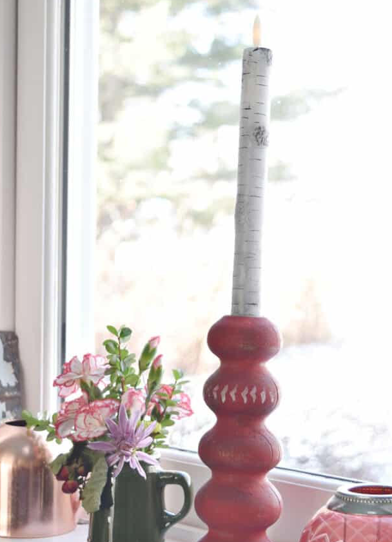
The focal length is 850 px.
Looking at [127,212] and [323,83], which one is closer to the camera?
[323,83]

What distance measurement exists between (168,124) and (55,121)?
0.56ft

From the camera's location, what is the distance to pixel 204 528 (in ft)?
3.40

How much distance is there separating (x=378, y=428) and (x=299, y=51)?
0.44 metres

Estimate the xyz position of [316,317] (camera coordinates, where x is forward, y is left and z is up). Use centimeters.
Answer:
(99, -14, -5)

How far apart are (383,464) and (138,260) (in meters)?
0.42

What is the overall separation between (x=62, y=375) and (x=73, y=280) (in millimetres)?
265

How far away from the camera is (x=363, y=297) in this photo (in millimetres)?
953

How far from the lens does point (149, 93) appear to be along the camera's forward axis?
44.9 inches

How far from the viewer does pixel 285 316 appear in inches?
40.1

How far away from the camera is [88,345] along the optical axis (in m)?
1.20

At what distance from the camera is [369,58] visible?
0.95 metres

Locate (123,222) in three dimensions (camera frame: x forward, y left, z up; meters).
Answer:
(1.16, 0.10, 0.07)

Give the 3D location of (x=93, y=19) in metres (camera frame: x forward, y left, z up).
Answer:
(1.19, 0.14, 0.35)

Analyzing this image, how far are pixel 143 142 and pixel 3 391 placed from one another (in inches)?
15.4

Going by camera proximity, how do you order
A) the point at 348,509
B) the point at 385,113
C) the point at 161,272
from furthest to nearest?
1. the point at 161,272
2. the point at 385,113
3. the point at 348,509

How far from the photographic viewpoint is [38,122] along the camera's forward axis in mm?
1187

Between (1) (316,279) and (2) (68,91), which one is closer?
(1) (316,279)

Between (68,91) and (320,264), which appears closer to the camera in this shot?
(320,264)

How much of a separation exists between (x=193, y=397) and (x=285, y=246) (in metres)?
0.23

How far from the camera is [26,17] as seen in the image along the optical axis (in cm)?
120

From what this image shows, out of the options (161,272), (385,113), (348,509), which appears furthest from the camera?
(161,272)

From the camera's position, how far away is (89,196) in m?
1.20
